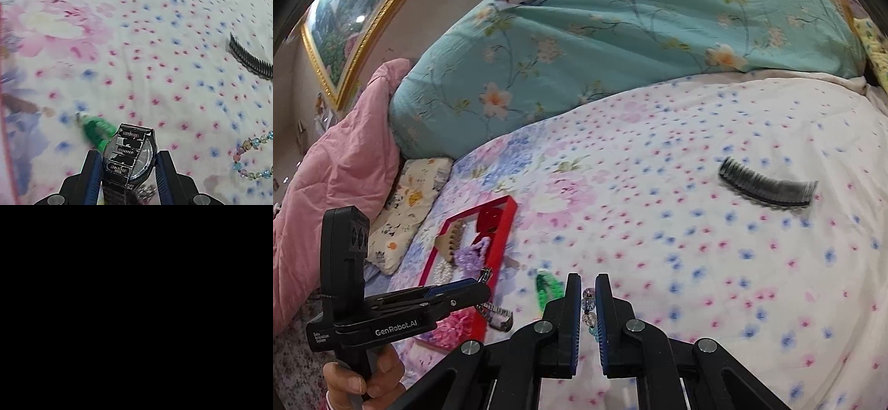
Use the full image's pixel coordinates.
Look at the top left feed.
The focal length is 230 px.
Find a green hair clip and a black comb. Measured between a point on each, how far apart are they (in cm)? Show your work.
Green hair clip: pixel (97, 131), depth ≈ 22.4 cm
Black comb: pixel (255, 63), depth ≈ 35.8 cm
Offset across the image ≈ 27.2 cm
Depth offset = 35.8 − 22.4 = 13.4 cm
Total distance = √(offset across the image² + depth offset²) = √(27.2² + 13.4²) = 30.3 cm
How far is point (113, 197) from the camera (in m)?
0.118
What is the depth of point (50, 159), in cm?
20.2
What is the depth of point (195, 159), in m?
0.246
